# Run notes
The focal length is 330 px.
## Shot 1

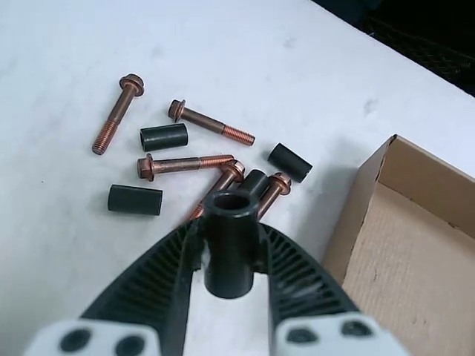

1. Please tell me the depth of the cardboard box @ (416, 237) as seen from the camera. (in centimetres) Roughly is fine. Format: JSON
{"answer_cm": 28}
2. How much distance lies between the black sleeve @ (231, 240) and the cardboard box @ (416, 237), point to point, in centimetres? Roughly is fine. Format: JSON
{"answer_cm": 22}
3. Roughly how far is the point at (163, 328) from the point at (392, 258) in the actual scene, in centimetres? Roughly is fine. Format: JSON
{"answer_cm": 23}
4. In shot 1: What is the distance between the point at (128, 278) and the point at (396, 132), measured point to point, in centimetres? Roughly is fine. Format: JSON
{"answer_cm": 33}
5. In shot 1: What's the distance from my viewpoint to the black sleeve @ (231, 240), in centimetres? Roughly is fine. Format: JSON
{"answer_cm": 12}
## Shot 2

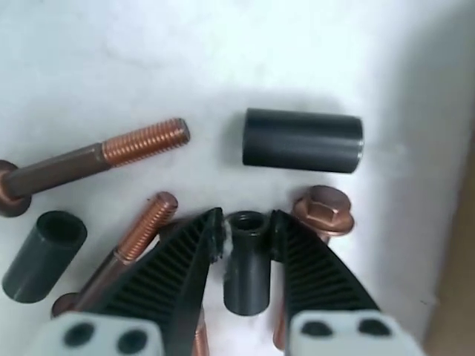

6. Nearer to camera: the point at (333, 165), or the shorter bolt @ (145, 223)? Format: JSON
{"answer": "point at (333, 165)"}
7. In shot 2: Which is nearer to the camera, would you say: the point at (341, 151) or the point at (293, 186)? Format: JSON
{"answer": "point at (341, 151)"}
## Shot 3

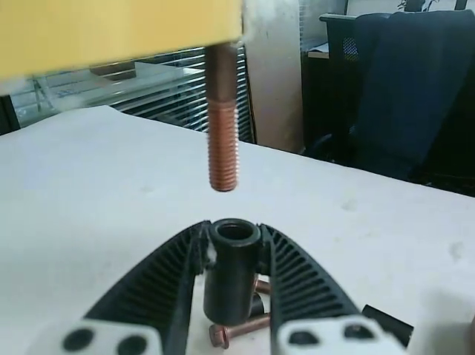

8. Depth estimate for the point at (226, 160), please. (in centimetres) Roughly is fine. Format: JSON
{"answer_cm": 11}
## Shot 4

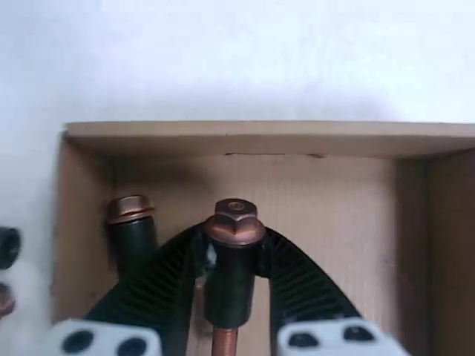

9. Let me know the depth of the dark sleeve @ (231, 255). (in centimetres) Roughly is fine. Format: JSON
{"answer_cm": 12}
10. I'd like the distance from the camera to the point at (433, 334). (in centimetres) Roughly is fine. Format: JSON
{"answer_cm": 16}
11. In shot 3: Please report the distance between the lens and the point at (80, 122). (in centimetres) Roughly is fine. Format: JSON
{"answer_cm": 66}
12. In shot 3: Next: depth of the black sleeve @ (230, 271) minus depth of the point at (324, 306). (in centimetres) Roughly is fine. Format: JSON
{"answer_cm": 4}
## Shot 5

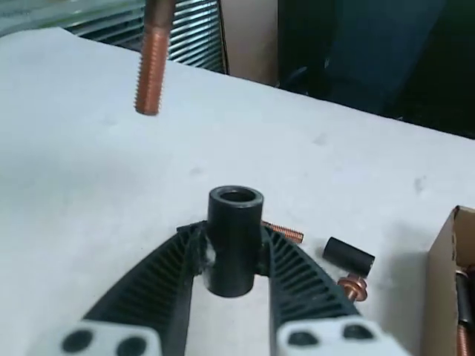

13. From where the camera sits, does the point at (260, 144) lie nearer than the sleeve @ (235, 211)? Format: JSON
{"answer": false}
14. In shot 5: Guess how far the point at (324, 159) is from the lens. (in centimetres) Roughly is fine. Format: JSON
{"answer_cm": 36}
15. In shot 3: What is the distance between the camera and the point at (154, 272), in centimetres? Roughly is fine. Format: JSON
{"answer_cm": 10}
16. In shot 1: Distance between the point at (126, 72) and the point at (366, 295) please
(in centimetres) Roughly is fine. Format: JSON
{"answer_cm": 27}
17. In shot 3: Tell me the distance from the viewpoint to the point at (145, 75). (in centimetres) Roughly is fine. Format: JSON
{"answer_cm": 110}
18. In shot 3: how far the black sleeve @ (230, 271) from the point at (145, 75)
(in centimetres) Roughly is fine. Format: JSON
{"answer_cm": 109}
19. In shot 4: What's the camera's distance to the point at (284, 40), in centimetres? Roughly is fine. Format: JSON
{"answer_cm": 16}
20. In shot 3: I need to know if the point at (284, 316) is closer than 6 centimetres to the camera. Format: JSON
{"answer": false}
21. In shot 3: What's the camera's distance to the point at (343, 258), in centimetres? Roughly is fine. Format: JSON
{"answer_cm": 31}
